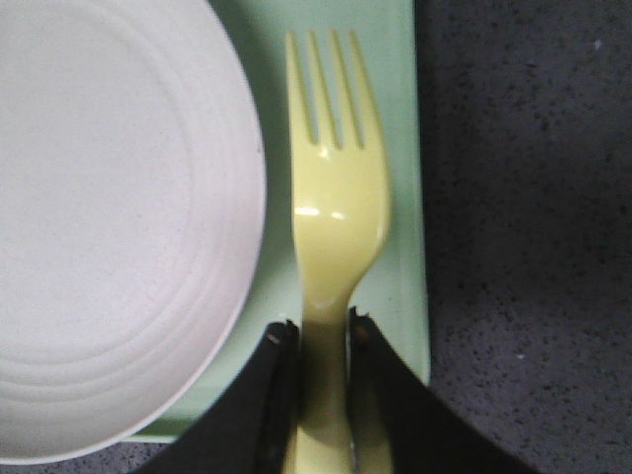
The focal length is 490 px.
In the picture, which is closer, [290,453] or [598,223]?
[290,453]

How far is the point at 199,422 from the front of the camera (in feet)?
0.244

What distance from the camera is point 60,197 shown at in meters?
0.214

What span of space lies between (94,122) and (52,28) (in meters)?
0.043

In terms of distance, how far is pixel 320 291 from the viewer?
0.112m

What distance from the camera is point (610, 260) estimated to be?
0.615 feet

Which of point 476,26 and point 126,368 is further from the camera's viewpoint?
point 126,368

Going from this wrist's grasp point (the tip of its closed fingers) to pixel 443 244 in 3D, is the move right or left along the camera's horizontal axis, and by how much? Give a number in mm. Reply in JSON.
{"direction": "right", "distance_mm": 50}

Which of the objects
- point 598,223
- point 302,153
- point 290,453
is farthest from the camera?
point 598,223

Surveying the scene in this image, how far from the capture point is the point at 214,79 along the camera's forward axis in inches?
7.56

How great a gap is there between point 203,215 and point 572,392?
0.165m

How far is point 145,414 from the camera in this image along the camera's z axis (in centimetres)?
19.3

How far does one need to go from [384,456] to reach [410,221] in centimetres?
13.2

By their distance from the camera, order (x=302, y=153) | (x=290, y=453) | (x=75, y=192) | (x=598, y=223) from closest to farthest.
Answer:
(x=290, y=453)
(x=302, y=153)
(x=598, y=223)
(x=75, y=192)

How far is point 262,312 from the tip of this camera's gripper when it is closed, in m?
0.095

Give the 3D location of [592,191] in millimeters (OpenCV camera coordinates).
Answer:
(106, -13, 186)

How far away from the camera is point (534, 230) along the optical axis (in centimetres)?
19.0

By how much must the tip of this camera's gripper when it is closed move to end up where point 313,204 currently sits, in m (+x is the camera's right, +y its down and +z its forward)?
(-0.003, -0.037, 0.002)

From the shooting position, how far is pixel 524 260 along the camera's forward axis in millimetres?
192

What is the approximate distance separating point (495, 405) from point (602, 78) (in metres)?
0.133

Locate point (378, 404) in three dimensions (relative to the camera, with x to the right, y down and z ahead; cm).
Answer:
(1.0, 2.8, 7.8)

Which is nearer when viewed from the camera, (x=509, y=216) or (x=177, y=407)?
(x=509, y=216)

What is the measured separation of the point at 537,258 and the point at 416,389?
0.428 ft

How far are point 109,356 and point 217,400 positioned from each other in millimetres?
159

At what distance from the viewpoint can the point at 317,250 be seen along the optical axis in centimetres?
11.5

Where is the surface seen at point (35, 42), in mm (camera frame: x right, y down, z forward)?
(-118, -78, 209)

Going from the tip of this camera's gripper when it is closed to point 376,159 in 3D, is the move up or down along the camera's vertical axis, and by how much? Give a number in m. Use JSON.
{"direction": "up", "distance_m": 0.048}
